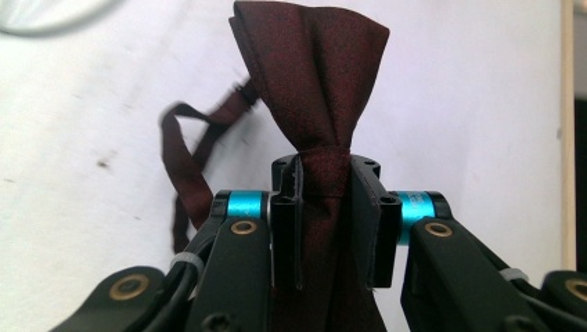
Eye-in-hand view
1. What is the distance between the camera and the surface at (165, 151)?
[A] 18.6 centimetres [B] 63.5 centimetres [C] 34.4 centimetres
A
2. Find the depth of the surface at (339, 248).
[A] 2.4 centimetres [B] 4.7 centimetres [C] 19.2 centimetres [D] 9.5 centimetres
D
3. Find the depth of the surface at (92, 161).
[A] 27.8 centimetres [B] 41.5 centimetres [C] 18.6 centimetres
C
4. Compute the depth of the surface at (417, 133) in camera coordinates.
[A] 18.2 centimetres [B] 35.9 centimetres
A
